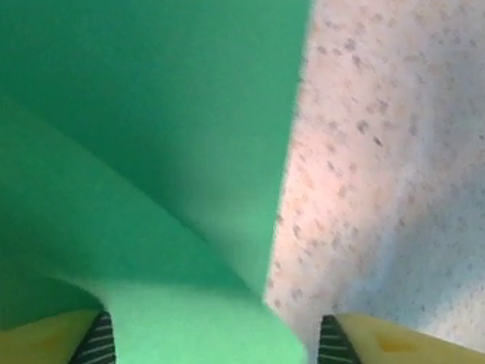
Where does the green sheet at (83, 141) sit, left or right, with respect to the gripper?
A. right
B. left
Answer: B
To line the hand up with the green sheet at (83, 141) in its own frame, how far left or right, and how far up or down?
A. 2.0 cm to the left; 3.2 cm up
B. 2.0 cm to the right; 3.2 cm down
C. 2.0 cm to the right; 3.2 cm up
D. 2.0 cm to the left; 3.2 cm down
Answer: A
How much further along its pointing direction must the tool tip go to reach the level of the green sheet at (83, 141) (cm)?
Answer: 0.9 cm
